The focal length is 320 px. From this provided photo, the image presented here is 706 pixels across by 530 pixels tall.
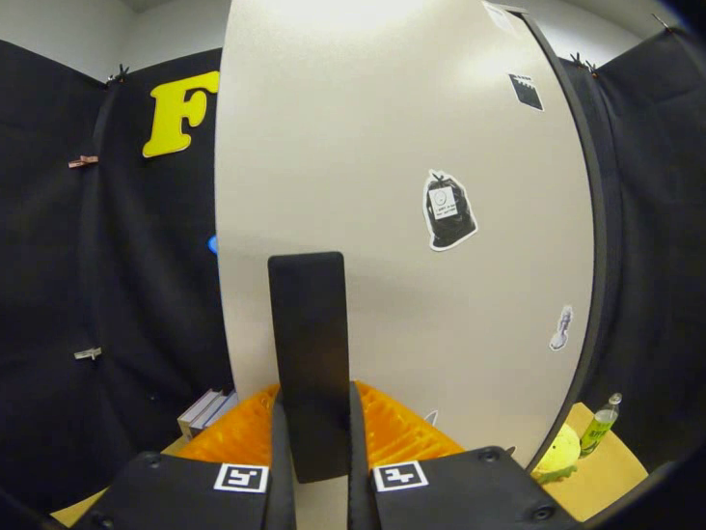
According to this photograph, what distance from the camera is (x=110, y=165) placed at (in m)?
0.71

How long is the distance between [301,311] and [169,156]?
880mm

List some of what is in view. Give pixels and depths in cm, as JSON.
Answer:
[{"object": "upright door handle", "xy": [309, 353], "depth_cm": 11.6}]

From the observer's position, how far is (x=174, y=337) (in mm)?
775

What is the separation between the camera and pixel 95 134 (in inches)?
26.68

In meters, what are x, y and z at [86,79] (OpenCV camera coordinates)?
(-0.862, -0.699, 0.569)

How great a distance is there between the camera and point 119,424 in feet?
2.38

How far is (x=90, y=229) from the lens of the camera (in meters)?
0.69

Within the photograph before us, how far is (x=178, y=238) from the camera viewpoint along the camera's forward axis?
0.77 meters

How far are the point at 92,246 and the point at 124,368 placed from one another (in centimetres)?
45.1

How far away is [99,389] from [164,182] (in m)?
0.79

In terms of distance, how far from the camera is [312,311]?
115 millimetres

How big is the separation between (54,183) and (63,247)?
0.22m

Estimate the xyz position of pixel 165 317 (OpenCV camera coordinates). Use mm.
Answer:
(-520, 175, 765)

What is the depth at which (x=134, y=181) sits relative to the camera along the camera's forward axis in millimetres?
733
